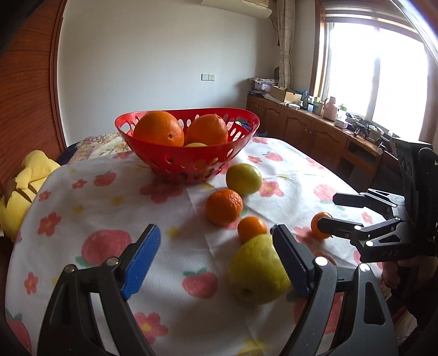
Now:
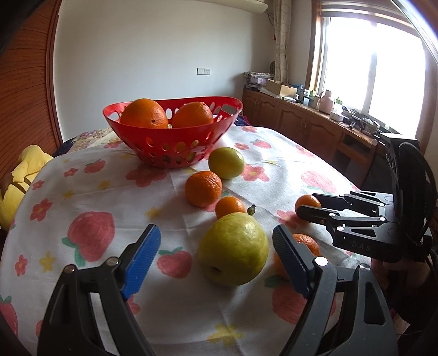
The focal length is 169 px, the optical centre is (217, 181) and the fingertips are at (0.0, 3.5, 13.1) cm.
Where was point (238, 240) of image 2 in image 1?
[271, 264]
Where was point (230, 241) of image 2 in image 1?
[263, 265]
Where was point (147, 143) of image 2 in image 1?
[165, 160]
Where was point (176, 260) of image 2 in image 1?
[201, 281]
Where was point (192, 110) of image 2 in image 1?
[207, 123]
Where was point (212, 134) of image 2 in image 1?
[232, 151]
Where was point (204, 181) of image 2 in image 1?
[227, 202]
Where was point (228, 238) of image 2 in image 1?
[261, 263]
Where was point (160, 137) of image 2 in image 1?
[180, 155]
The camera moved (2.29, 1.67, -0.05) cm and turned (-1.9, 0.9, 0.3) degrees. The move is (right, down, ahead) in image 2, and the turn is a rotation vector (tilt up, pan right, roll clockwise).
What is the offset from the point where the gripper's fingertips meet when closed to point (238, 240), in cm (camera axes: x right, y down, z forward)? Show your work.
Match in image 1: (271, 264)
Lens distortion: too large to triangulate
Depth ≈ 11.3 cm
Right of the camera ≈ 1.5 cm
Down from the camera ≈ 4.1 cm
Offset = (right, down, depth) − fingertips = (1.5, 4.1, 11.3) − (0.0, 3.5, 13.1) = (1.5, 0.6, -1.8) cm
Between the fingers? yes
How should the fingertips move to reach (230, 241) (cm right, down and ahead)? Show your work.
Match in image 1: (263, 265)
Lens distortion: too large to triangulate
Depth ≈ 11.2 cm
Right of the camera = (x − centre x) × depth ÷ focal length = (230 − 217) × 11.2 ÷ 169 = 0.9 cm
Down from the camera = (y − centre y) × depth ÷ focal length = (241 − 181) × 11.2 ÷ 169 = 4.0 cm
Offset = (right, down, depth) − fingertips = (0.9, 4.0, 11.2) − (0.0, 3.5, 13.1) = (0.9, 0.5, -1.9) cm
Between the fingers? yes
